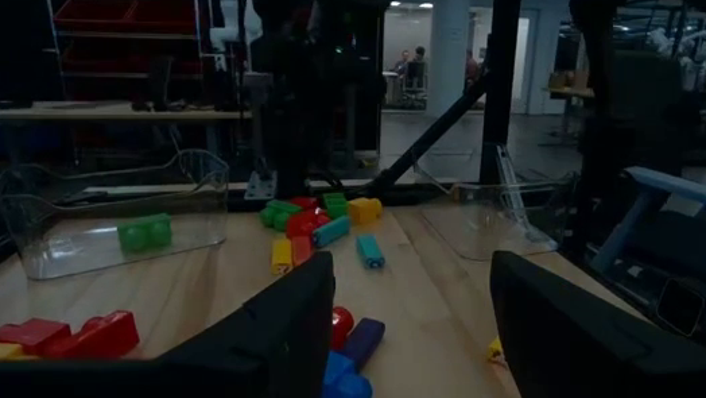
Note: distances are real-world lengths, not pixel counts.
point x=651, y=258 → point x=175, y=302 length: 1.44 metres
farther of point x=395, y=211 and point x=651, y=258: point x=651, y=258
closest between point x=200, y=111 and point x=646, y=250: point x=646, y=250
camera range to point x=109, y=124: 2.79 metres
camera-to-point x=181, y=114 distance: 2.82 metres
range to point x=175, y=302: 0.47 metres
